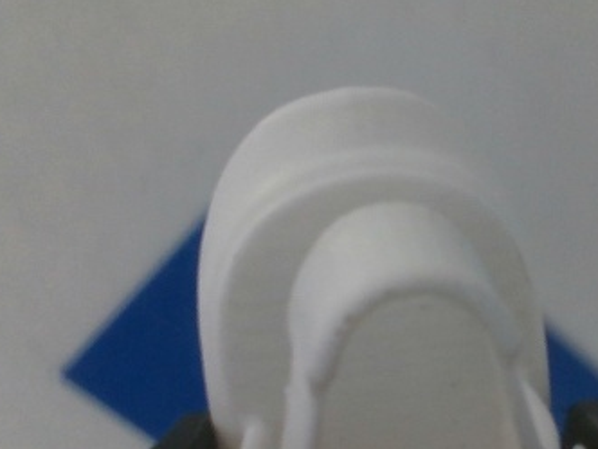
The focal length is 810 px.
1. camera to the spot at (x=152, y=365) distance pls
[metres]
0.230 metres
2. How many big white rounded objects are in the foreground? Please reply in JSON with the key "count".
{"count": 1}
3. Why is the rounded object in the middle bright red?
It isn't red; the rounded object in the middle is white.
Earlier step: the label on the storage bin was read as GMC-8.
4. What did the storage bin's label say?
GMC-8
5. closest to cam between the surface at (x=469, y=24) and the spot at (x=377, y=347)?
the spot at (x=377, y=347)
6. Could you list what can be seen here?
A white rounded object, a flat-looking blue shape, a pale grey surface, dark bits at the bottom edge
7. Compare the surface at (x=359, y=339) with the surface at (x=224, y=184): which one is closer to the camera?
the surface at (x=359, y=339)
